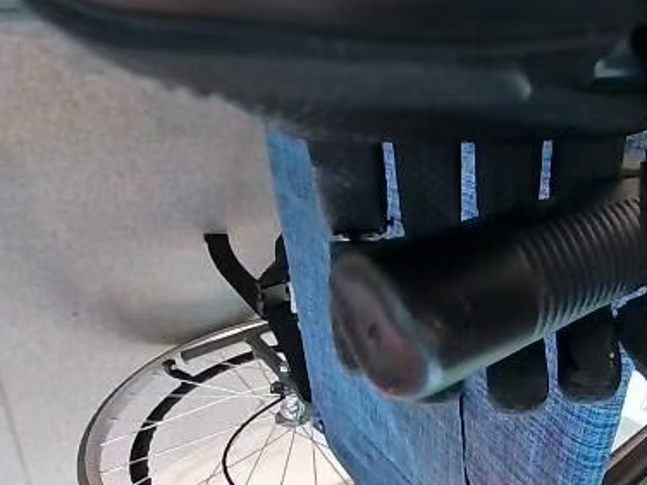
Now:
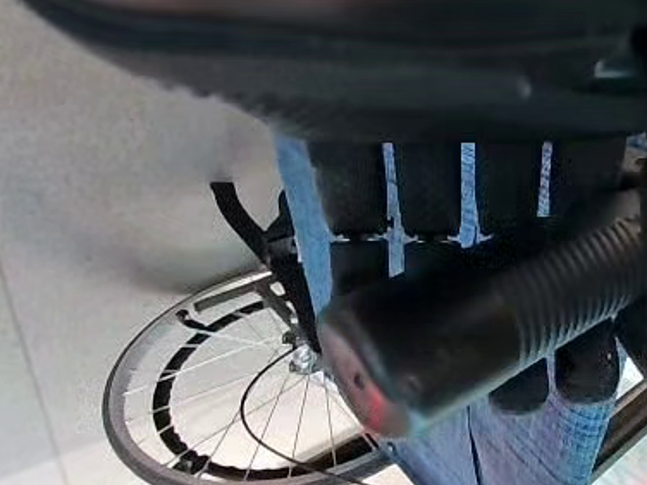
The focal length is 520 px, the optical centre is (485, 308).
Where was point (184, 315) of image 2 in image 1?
[171, 365]
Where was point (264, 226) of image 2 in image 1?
[257, 274]
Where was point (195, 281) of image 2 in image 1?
[183, 333]
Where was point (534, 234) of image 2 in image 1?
moved
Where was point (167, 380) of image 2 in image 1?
[148, 431]
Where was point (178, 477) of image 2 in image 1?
out of view
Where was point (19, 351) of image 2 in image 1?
[2, 410]
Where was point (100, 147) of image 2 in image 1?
[89, 203]
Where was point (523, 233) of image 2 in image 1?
moved
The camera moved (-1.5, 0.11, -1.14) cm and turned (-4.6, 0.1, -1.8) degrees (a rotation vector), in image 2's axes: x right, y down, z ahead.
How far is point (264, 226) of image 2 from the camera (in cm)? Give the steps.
Same point in image 1: (257, 274)
Lens distortion: small
Corrected for the turn = (257, 274) rotated by (4.6, -0.1, 1.8) degrees = (256, 224)
Disparity in x = 256 - 264 = -8 px, too small to triangulate
Depth ≈ 93.1 cm
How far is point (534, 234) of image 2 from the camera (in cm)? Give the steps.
Same point in image 1: it moved, so can't triangulate
Depth ≈ 9.2 cm
